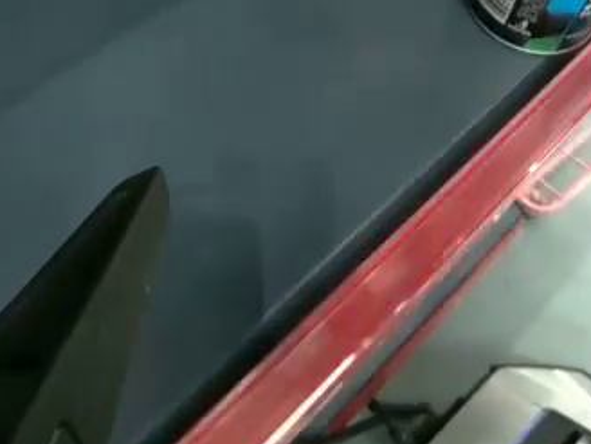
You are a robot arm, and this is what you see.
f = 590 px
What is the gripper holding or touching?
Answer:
The gripper isn't visibly holding or touching anything.
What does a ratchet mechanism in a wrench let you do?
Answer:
It lets you keep turning a fastener in one direction without taking the wrench off to reset it.
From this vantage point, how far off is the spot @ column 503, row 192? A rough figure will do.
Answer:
27 cm
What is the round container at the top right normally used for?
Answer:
Holding food or drink
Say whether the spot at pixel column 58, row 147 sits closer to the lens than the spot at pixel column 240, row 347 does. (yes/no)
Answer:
No
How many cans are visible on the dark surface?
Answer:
One can
